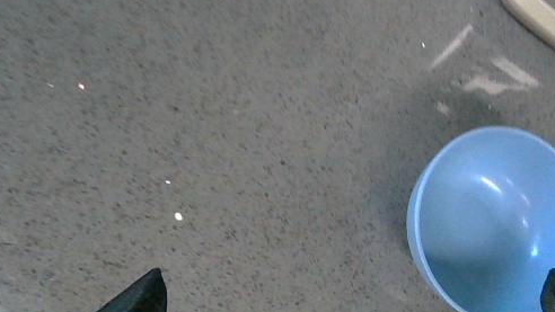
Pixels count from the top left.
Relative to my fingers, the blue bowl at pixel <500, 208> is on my right.
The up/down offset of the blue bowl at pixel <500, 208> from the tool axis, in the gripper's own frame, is 11.0 centimeters down.
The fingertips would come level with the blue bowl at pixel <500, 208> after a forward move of 20.5 centimeters.
